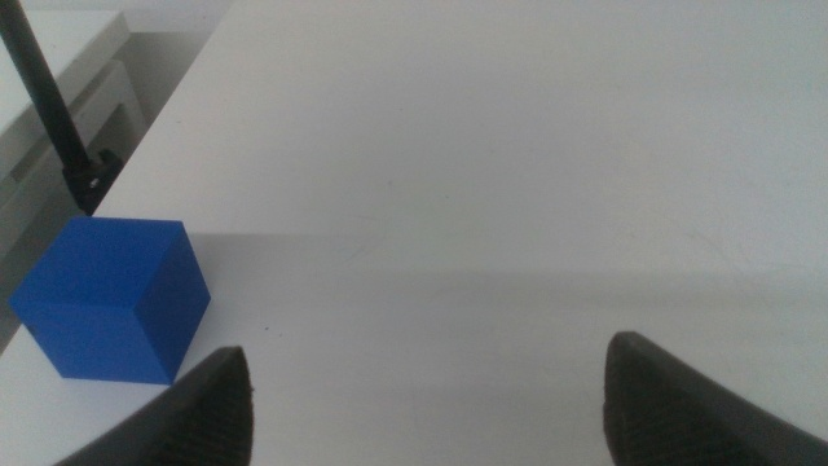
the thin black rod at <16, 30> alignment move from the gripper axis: Left 24.9 cm, then up 5.4 cm.
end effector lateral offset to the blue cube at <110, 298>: Left 11.4 cm.
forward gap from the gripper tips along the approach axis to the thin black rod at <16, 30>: 28.7 cm.
